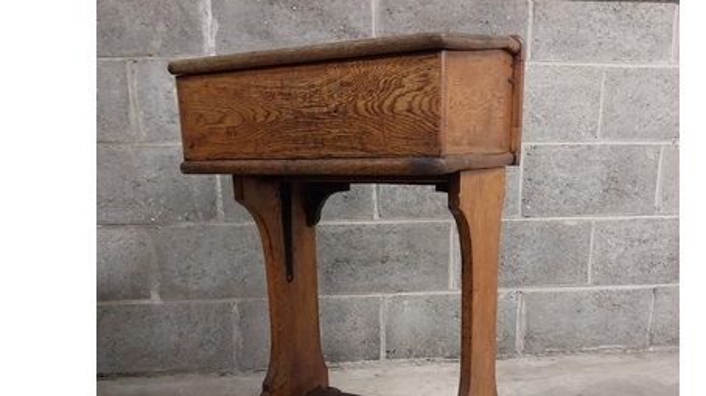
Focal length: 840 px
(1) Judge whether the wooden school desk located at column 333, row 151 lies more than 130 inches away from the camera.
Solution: no
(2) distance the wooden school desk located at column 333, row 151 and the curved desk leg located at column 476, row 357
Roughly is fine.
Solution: 49 centimeters
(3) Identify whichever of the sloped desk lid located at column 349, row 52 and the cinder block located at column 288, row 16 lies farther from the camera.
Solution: the cinder block
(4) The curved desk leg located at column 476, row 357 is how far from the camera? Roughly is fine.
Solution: 162 centimeters
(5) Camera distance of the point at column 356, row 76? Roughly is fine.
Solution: 140 centimeters
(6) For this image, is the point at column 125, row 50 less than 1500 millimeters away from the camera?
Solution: no
